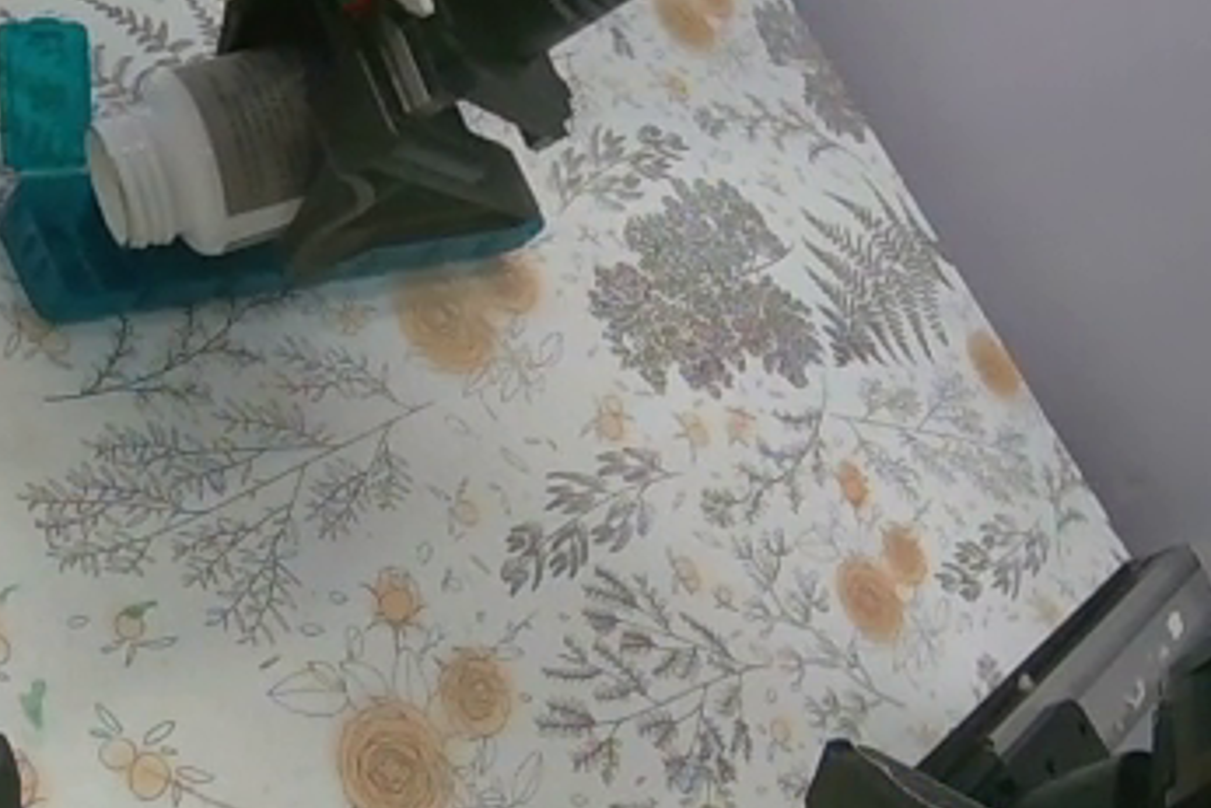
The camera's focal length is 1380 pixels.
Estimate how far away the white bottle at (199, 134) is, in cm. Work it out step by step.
Actual size: about 4.6 cm
Edge pixels: (183, 69), (228, 248)
Size in the image = sqrt((228 - 183)^2 + (248 - 69)^2) = 185 px
Depth = focal length * actual size / size in the image = 1380 * 4.6 / 185 = 34.3 cm
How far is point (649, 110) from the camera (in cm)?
61.4
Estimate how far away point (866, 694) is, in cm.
54.3
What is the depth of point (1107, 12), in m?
0.674
